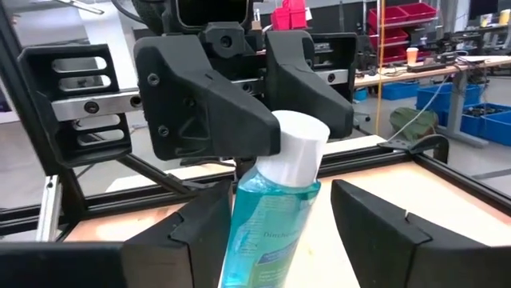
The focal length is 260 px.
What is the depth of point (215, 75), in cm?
11.2
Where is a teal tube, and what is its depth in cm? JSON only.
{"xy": [267, 232], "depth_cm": 9.6}
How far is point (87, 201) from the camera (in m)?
0.543
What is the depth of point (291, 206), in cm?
9.2
